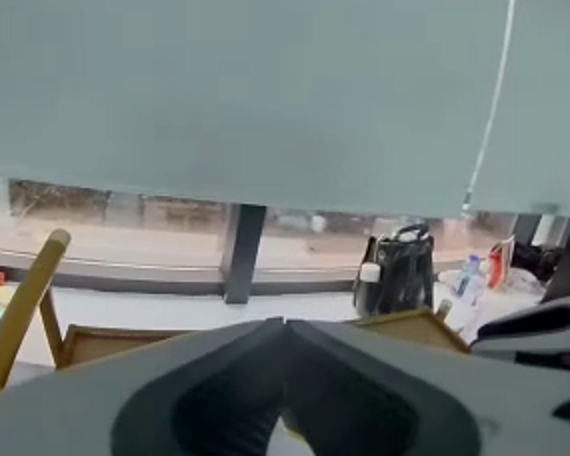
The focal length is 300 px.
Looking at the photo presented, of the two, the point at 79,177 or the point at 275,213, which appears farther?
the point at 275,213

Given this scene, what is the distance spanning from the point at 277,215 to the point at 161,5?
32.51 inches

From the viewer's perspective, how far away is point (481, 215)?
1658 mm

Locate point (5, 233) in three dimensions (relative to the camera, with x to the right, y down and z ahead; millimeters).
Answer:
(-973, 59, 842)

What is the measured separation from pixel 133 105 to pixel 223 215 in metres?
0.53

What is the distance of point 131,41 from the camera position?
0.53 metres

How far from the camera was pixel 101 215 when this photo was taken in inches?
36.70

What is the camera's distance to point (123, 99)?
22.88 inches

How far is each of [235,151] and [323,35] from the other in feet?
1.23

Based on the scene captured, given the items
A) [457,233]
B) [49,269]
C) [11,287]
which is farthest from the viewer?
[457,233]

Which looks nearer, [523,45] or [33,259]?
[33,259]

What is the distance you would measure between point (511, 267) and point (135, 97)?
6.093 feet

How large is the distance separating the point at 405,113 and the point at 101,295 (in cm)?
107.9

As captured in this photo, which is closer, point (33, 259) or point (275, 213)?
point (33, 259)

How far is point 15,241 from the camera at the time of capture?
0.84 m

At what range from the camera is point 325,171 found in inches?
32.37

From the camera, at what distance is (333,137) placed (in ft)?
2.58

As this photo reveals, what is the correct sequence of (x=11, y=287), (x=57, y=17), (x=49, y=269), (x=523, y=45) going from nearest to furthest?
1. (x=49, y=269)
2. (x=57, y=17)
3. (x=11, y=287)
4. (x=523, y=45)

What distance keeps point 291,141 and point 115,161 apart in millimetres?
436

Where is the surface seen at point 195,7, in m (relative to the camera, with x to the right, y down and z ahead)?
(-0.203, -0.483, 0.541)

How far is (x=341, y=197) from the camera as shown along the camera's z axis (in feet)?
2.88

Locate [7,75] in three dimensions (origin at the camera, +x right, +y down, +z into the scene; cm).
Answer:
(-62.3, -31.0, 46.8)

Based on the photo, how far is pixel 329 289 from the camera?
1.16m
